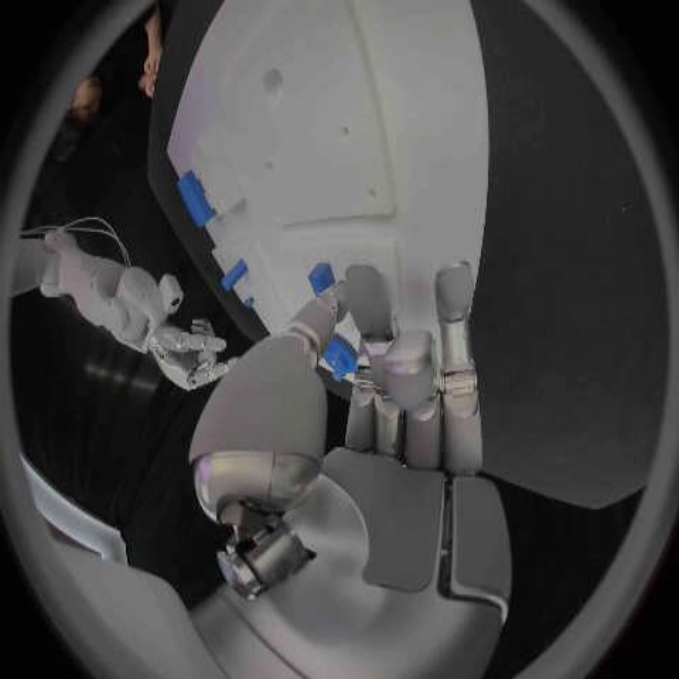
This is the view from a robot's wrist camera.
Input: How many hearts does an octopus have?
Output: An octopus has three hearts.
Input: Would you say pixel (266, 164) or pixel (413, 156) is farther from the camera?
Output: Pixel (266, 164)
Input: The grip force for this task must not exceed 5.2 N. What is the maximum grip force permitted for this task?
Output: The maximum permitted grip force is 5.2 N.
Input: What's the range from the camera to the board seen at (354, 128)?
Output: 81 millimeters
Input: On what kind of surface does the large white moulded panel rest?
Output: On a dark grey flat surface
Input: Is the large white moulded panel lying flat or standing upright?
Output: Lying flat
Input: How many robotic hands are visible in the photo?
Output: Two robotic hands are visible.
